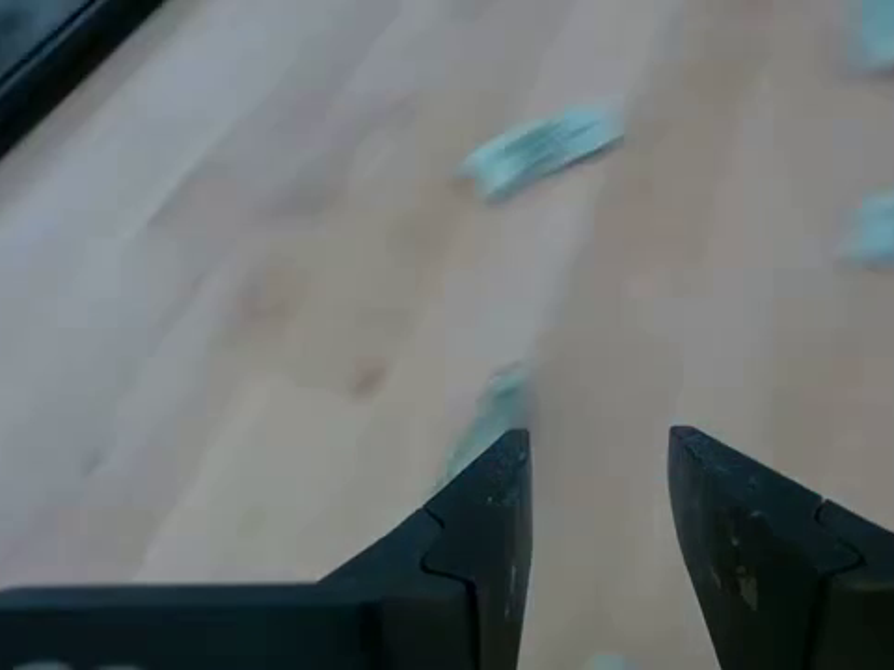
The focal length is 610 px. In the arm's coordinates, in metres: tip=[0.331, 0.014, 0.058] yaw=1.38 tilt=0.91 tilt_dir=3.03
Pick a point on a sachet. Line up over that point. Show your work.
Sachet: at (492, 399)
Where the gripper would land: (600, 543)
Offset right in the picture ≈ -0.032 m
Offset up in the picture ≈ 0.047 m
Picture right, in the arm's axes = (cos(yaw), sin(yaw)) = (cos(1.38), sin(1.38)) = (0.190, 0.982)
Picture up, in the arm's axes = (-sin(yaw), cos(yaw)) = (-0.982, 0.190)
Move = offset right × picture right + offset up × picture up = -0.032 × (0.190, 0.982) + 0.047 × (-0.982, 0.190) = (-0.052, -0.022) m
Goal = tip + move = (0.331, 0.014) + (-0.052, -0.022) = (0.279, -0.008) m
Length of the move = √((-0.052)² + (-0.022)²) = 0.056 m
Lined up before the move (within 0.02 m)? 0.056 ≥ 0.02, so no
